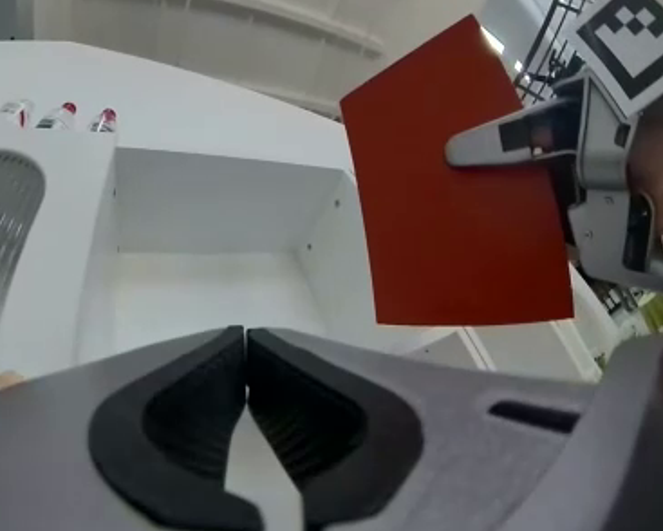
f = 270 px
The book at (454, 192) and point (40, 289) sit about 33.5 centimeters from each other.
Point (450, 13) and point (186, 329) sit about 571.3 centimeters from each other.
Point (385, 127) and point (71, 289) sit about 31.6 centimeters from each other.
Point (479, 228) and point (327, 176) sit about 33.0 centimeters from each other.
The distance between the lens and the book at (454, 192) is 22.7 centimeters.
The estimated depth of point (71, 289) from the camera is 14.8 centimeters.
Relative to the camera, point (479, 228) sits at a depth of 21.9 centimeters.
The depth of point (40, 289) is 13.2 centimeters.
